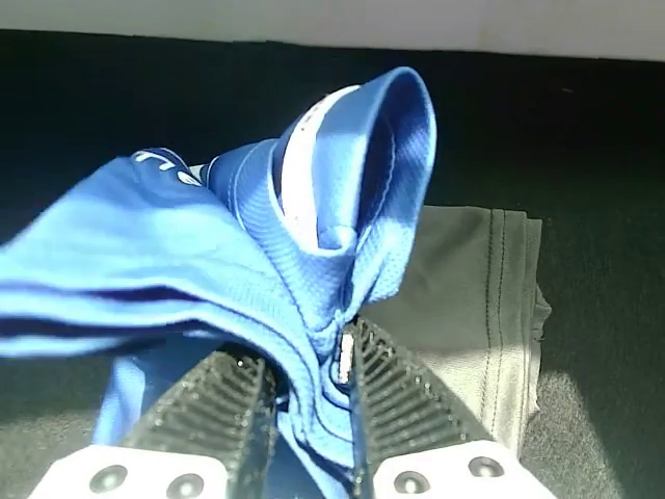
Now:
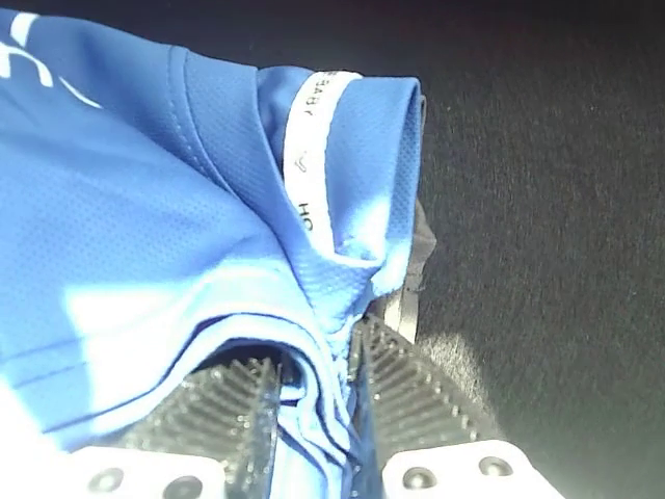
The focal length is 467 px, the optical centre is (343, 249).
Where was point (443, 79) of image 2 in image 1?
[544, 194]
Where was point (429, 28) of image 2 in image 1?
[533, 159]
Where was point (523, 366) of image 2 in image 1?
[614, 396]
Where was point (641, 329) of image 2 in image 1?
out of view
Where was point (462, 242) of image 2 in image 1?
[565, 307]
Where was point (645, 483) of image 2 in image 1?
out of view
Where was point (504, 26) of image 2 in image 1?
[586, 154]
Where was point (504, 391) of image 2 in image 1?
[601, 414]
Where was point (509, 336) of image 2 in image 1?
[603, 374]
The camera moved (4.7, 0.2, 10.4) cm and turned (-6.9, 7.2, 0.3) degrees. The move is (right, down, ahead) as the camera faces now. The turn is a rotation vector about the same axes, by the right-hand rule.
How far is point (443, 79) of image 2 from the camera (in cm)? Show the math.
Same point in image 1: (544, 194)
Lens distortion: small
With the camera's turn undone = (544, 194) rotated by (6.9, -7.2, -0.3) degrees = (481, 139)
Disparity in y = 139 - 79 = 60 px
Pixels from centre = 139 - 249 = -110 px
Depth = (focal length * move down - pixels from centre * move ahead) / disparity = (467 * 0.2 - (-110) * 10.4) / 60 = (93.4 - (-1144)) / 60 = 1237.4 / 60 = 20.6 cm
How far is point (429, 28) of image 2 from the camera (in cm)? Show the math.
Same point in image 1: (533, 159)
Lens distortion: small
With the camera's turn undone = (533, 159) rotated by (6.9, -7.2, -0.3) degrees = (472, 103)
Disparity in y = 103 - 28 = 75 px
Pixels from centre = 103 - 249 = -146 px
Depth = (focal length * move down - pixels from centre * move ahead) / disparity = (467 * 0.2 - (-146) * 10.4) / 75 = (93.4 - (-1518.4)) / 75 = 1611.8 / 75 = 21.5 cm
